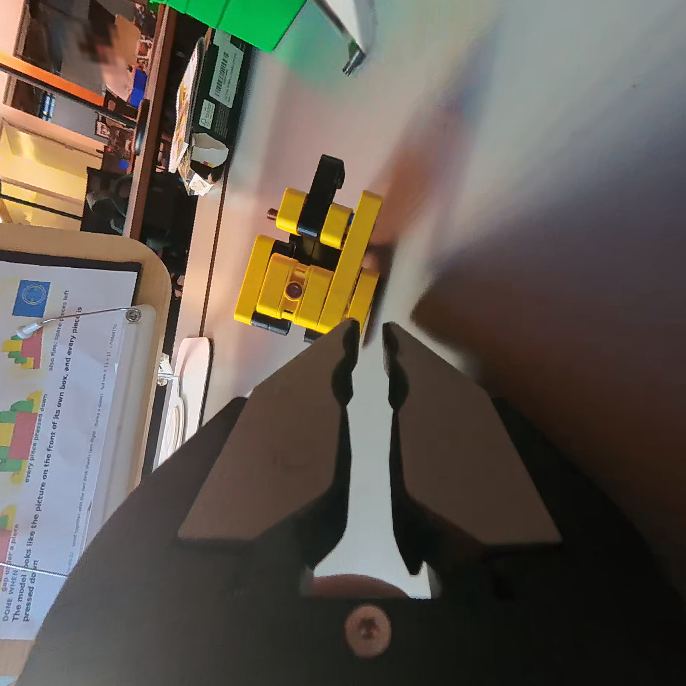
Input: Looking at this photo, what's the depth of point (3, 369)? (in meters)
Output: About 0.33 m.
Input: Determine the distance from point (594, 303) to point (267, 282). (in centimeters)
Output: About 11 cm.
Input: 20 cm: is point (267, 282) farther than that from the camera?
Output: No.
